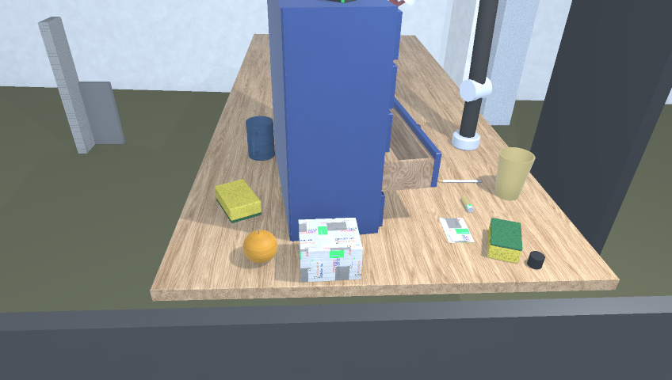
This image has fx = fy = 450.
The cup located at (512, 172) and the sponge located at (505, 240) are 21 cm apart.
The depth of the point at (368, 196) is 90 cm.
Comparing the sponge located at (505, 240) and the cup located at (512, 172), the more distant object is the cup.
